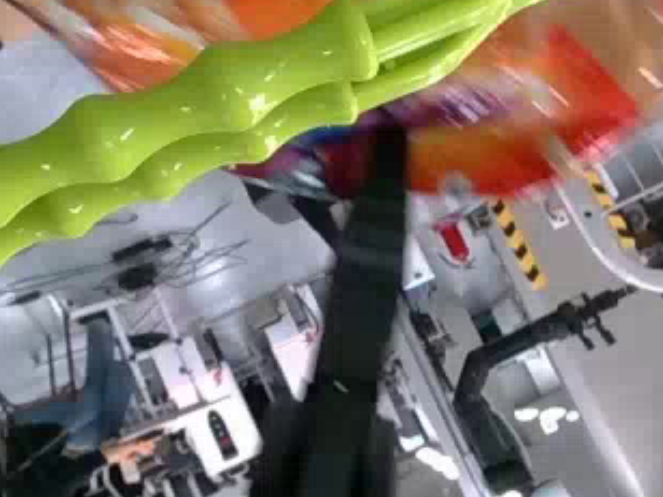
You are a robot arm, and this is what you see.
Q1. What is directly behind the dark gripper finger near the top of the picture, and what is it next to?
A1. A shiny, colourful package is behind the tip of the dark finger, next to the green wavy handles.

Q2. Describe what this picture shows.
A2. A tilted, partly blurred view of a cluttered workspace shows glossy lime-green wavy handles and a shiny red and orange package close to the camera, a dark gripper finger in the middle, and a black robot arm, cables and equipment in the background.

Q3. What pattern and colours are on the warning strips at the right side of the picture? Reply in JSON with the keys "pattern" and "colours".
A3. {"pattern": "diagonal stripes", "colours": ["yellow", "black"]}

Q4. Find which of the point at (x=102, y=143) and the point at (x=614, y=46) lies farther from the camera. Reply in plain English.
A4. The point at (x=614, y=46) sits farther back.

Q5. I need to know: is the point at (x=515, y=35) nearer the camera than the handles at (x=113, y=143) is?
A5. No.

